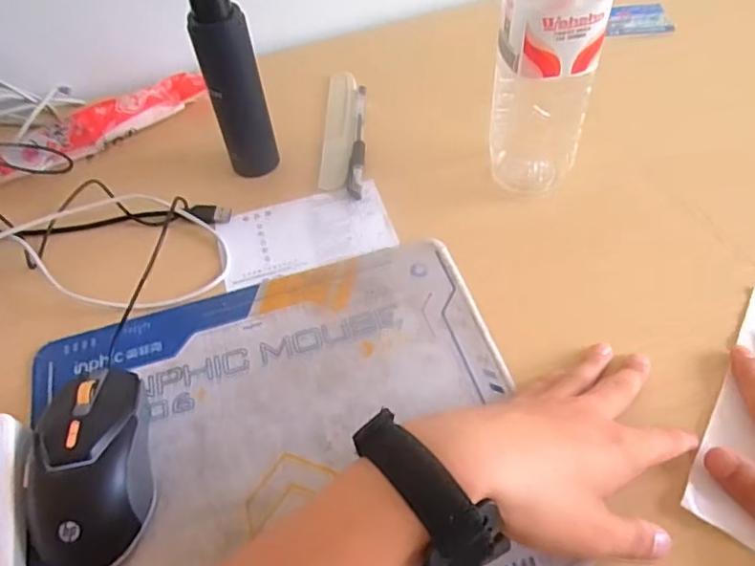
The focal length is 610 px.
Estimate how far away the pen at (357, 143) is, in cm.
53.6
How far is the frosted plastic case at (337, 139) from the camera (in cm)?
54.8
